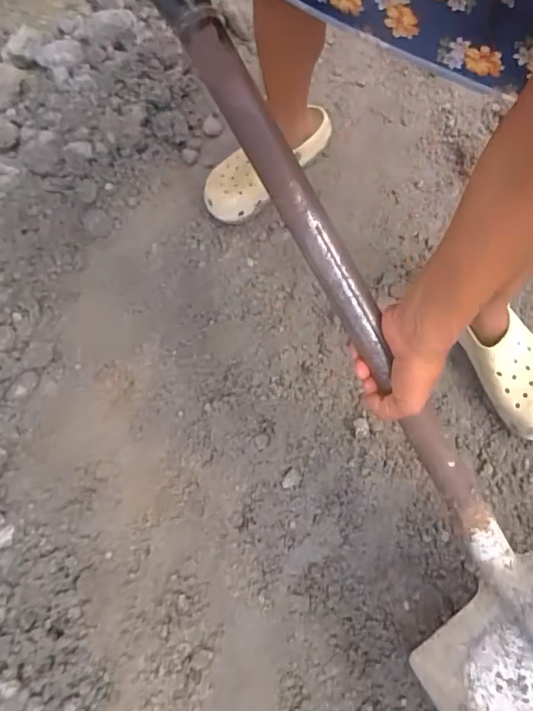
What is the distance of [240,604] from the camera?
72.7 centimetres

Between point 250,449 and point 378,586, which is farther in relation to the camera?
point 250,449

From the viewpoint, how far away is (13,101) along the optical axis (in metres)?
0.963

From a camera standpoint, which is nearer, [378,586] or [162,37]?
[378,586]

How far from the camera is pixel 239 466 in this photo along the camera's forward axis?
2.517ft

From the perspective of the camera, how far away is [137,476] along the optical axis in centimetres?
79.6

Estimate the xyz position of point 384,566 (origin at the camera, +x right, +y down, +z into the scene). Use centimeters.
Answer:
(16.3, 26.0, 69.7)

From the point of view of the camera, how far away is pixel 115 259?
2.912 feet

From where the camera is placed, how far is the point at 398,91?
89.1 cm

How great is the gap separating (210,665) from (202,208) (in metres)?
0.651

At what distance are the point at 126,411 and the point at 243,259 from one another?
0.931 feet

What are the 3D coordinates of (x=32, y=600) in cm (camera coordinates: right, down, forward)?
(-26.4, 27.7, 74.0)

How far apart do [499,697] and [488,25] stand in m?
0.621

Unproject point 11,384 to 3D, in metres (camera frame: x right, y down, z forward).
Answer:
(-0.337, 0.024, 0.802)

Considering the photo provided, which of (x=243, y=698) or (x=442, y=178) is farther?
(x=442, y=178)

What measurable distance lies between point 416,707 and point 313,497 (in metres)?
0.258

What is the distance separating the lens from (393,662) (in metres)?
0.671

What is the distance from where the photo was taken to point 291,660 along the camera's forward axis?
2.309ft

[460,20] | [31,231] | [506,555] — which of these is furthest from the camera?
[31,231]

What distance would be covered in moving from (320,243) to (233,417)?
435 mm

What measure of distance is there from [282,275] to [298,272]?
0.027m

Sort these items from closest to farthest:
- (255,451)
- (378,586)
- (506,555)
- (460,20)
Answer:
1. (460,20)
2. (506,555)
3. (378,586)
4. (255,451)

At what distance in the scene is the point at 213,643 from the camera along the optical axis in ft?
2.381
